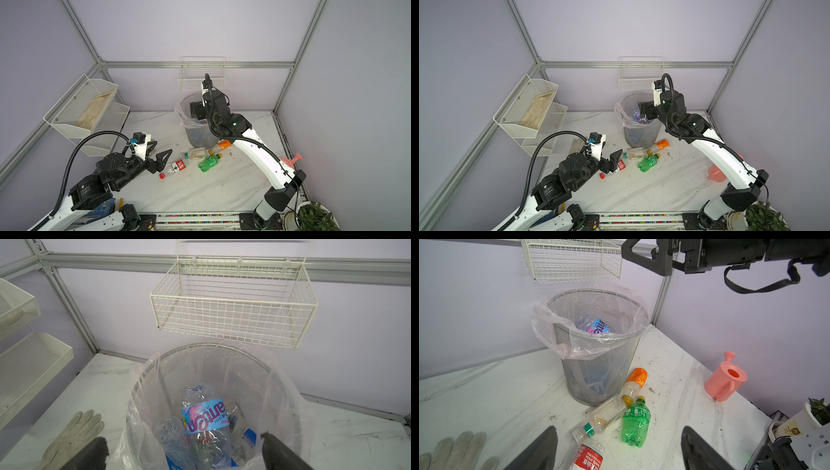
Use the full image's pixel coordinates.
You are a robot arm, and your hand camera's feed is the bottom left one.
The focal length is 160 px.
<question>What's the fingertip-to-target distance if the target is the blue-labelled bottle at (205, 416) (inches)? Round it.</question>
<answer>9 inches</answer>
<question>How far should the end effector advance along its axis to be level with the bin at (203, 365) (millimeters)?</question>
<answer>263 millimeters</answer>
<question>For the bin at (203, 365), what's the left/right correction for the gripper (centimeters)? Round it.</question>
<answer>5 centimeters right</answer>
